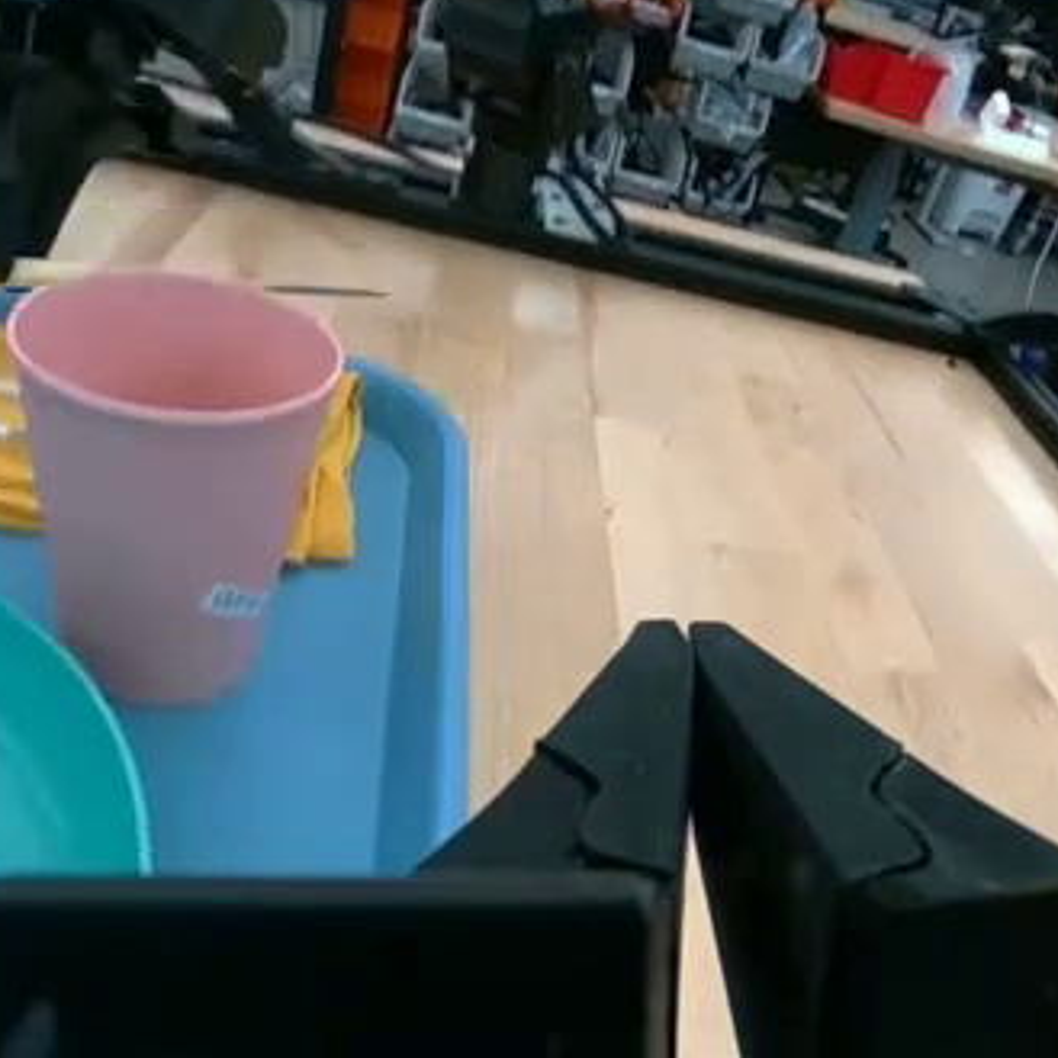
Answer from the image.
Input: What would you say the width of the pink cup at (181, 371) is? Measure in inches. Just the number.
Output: 3
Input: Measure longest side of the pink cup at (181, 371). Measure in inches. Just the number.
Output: 5
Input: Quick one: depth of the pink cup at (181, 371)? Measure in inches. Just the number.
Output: 11
